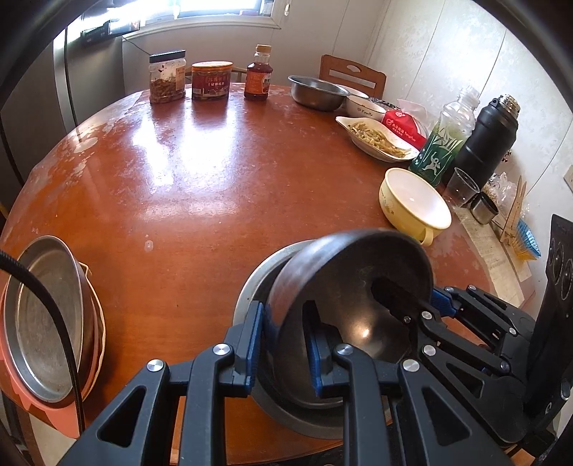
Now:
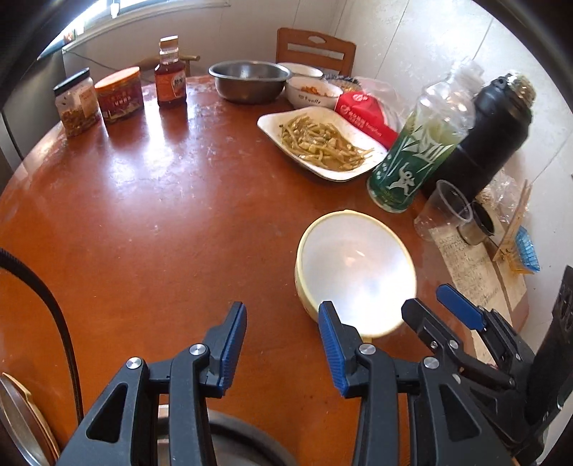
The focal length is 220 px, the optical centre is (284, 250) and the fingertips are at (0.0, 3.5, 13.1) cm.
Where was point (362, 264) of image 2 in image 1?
[414, 207]
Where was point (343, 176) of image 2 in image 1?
[395, 158]
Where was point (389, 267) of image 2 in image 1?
[431, 212]
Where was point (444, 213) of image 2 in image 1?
[461, 193]
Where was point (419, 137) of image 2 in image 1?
[442, 135]
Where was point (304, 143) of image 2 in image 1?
[366, 138]
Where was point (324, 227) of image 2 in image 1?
[390, 178]
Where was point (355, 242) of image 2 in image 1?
[409, 192]
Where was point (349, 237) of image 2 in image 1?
[405, 188]
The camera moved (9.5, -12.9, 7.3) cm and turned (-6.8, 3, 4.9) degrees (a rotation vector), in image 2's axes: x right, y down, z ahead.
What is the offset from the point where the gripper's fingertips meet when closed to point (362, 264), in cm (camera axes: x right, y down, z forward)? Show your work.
In image 1: (414, 207)
Lens distortion: too large to triangulate
Depth ≈ 21.1 cm
Right of the camera ≈ 7.8 cm
Down from the camera ≈ 1.4 cm
From the fingertips = (right, down, depth) − fingertips = (7.8, 1.4, 21.1) − (0.0, 3.5, 13.1) = (7.8, -2.1, 8.0) cm
Would closing now pinch that exact spot? no
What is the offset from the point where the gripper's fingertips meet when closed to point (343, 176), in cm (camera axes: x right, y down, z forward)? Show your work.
In image 1: (395, 158)
Lens distortion: too large to triangulate
Depth ≈ 24.0 cm
Right of the camera ≈ 6.9 cm
Down from the camera ≈ -8.7 cm
From the fingertips = (right, down, depth) − fingertips = (6.9, -8.7, 24.0) − (0.0, 3.5, 13.1) = (6.9, -12.2, 10.9) cm
Would closing now pinch that exact spot? no
